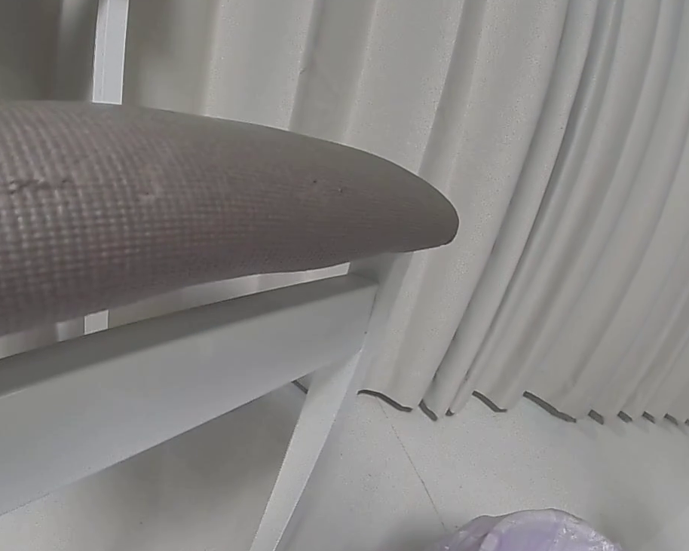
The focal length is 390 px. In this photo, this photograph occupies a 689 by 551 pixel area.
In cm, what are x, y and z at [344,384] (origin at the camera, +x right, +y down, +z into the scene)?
(0.1, 6.7, 23.8)

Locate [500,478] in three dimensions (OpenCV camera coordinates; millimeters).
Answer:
(332, 379, 712)

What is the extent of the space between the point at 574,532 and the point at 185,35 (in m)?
0.719

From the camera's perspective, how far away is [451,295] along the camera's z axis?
70.8 centimetres

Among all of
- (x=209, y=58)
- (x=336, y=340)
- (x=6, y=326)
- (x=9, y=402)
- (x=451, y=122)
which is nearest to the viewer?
(x=6, y=326)

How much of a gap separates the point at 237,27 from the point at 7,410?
59.1cm

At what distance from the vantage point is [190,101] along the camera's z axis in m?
0.530

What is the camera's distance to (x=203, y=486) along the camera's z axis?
1.521 ft

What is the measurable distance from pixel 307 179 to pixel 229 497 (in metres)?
0.510

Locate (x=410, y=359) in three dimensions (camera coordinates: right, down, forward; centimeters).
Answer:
(13.0, 15.7, 75.3)

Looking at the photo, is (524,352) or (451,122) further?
(524,352)

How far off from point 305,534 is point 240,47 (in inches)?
26.63

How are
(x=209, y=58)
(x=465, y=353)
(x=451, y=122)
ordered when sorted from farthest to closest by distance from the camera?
(x=465, y=353) > (x=451, y=122) > (x=209, y=58)

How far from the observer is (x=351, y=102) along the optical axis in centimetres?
61.5

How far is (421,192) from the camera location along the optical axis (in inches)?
6.58

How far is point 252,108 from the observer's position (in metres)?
0.521

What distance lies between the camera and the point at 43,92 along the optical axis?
426 millimetres

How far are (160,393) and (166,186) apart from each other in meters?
0.068

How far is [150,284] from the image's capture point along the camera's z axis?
61 mm

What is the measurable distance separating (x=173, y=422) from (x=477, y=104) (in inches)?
26.83

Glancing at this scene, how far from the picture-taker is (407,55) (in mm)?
565

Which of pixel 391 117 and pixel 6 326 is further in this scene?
pixel 391 117

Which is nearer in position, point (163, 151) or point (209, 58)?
point (163, 151)
